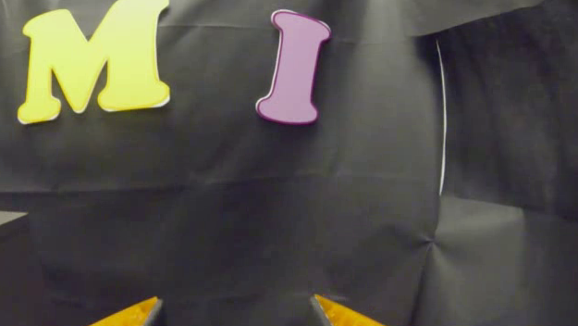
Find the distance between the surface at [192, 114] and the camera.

56.5 cm, roughly.

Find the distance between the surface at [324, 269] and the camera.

65.5 cm, roughly.

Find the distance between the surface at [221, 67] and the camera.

57.0 cm, roughly.

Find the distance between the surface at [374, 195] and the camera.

63.1 cm, roughly.

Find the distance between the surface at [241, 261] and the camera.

62.0 cm, roughly.

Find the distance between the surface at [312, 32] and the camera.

60.7 cm, roughly.

